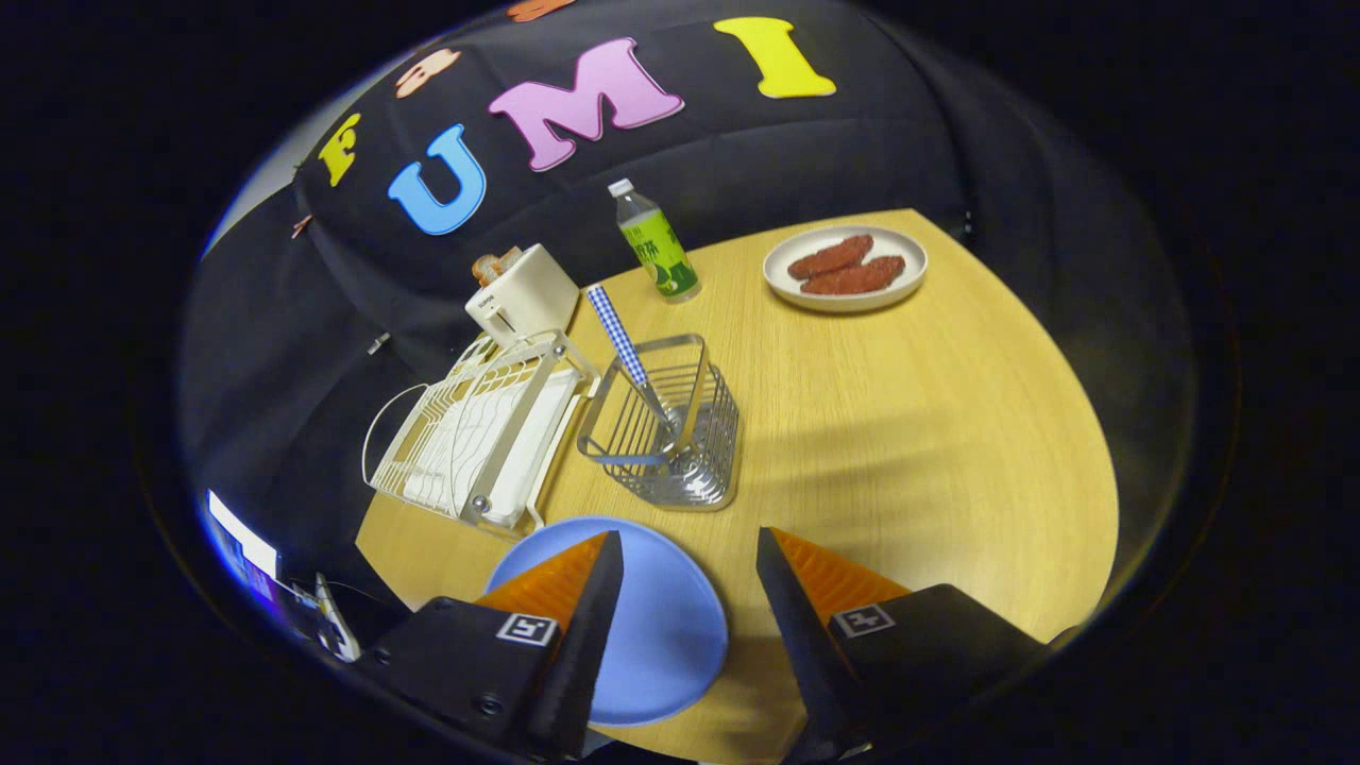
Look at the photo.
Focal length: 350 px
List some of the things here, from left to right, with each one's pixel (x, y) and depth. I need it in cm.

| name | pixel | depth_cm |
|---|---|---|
| white dish rack | [478, 444] | 44.1 |
| white toaster | [534, 294] | 50.4 |
| blue checkered handle utensil | [596, 294] | 23.2 |
| green labeled plastic bottle | [642, 223] | 37.9 |
| white oval plate | [776, 262] | 40.9 |
| brown sweet potato | [849, 252] | 36.4 |
| brown sweet potato | [877, 273] | 31.4 |

